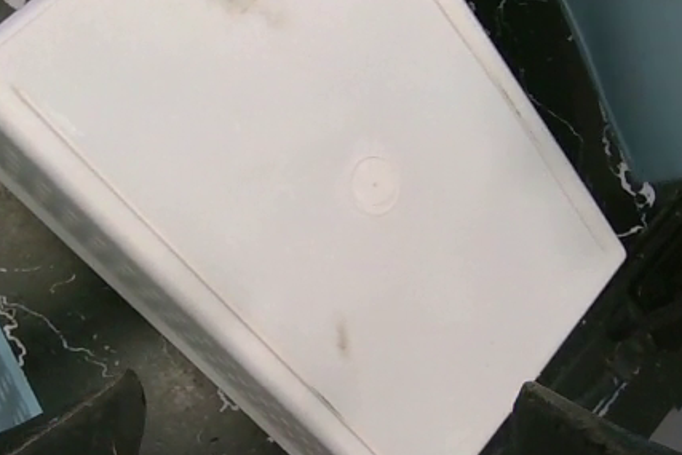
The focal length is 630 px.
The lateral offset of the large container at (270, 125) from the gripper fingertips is 2.4 centimeters to the left.
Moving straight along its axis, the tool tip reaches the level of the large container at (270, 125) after 13.6 centimeters.
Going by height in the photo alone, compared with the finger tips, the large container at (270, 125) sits higher.
